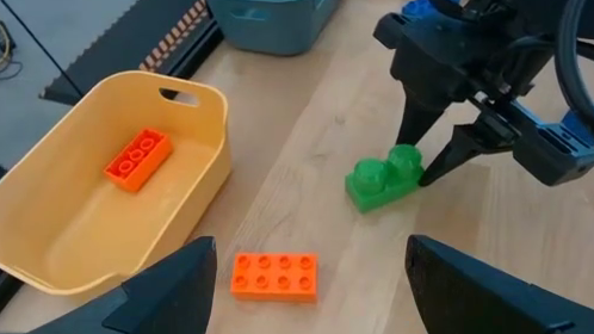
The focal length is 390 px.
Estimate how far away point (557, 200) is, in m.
0.311
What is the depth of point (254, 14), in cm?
43.0
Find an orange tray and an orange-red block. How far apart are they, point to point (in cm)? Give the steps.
Orange tray: pixel (70, 233), depth ≈ 36.1 cm
Orange-red block: pixel (274, 276), depth ≈ 29.1 cm
Offset in the image plane ≈ 19.4 cm
Depth offset = 36.1 - 29.1 = 7.0 cm
Distance = sqrt(offset in the image plane^2 + depth offset^2) = sqrt(19.4^2 + 7.0^2) = 20.6 cm
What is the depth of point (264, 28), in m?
0.442
